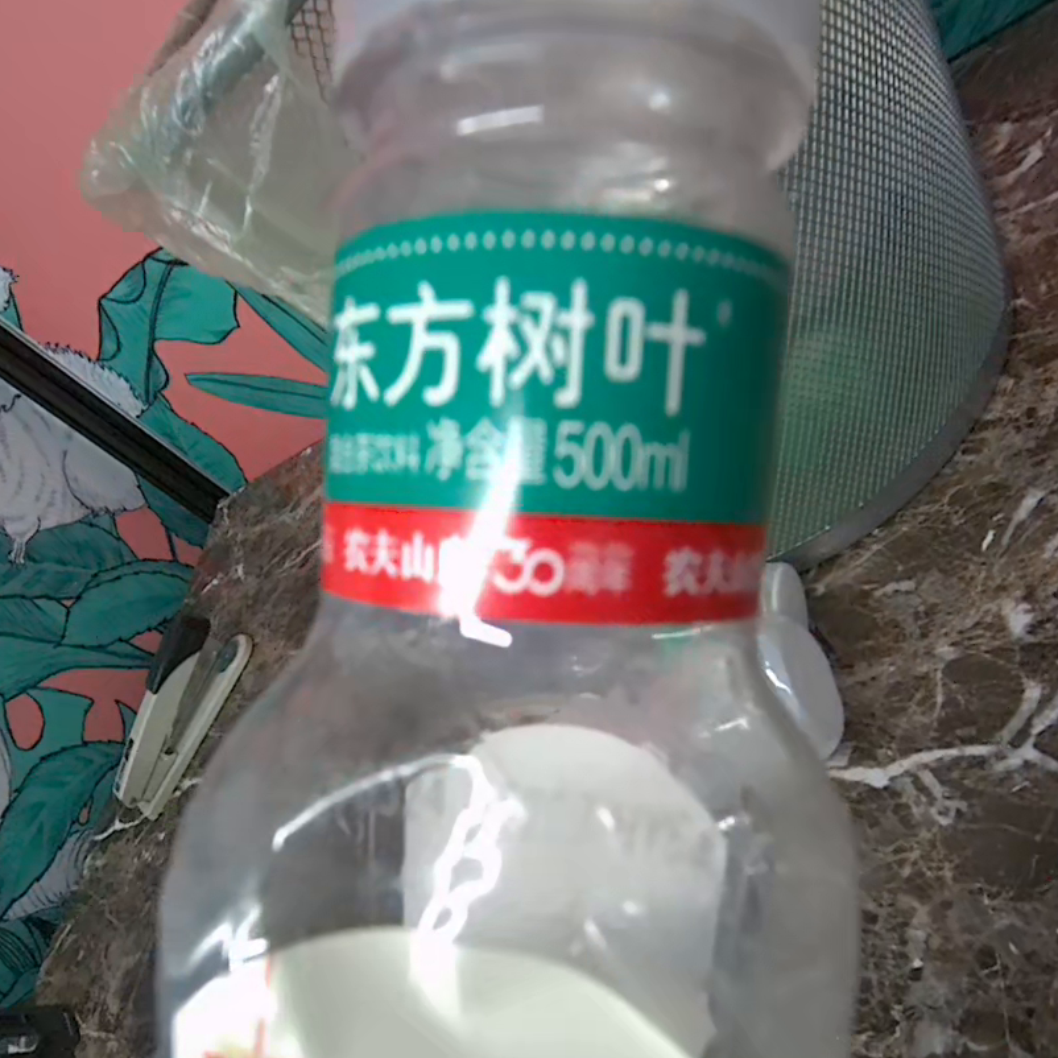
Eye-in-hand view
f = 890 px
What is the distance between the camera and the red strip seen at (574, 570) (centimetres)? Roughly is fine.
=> 7 centimetres
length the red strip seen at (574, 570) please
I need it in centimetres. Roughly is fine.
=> 4 centimetres
